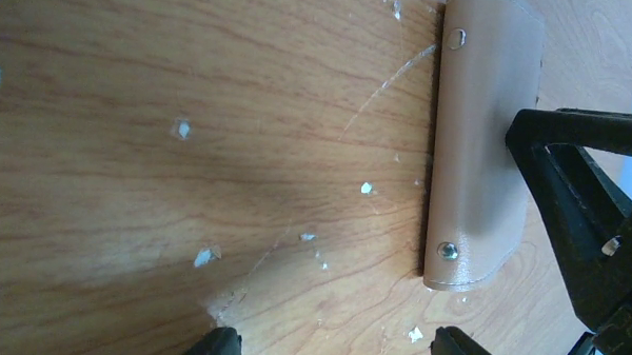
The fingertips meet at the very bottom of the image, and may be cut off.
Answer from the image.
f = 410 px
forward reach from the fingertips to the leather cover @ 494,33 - 7.7 cm
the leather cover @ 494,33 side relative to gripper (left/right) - right
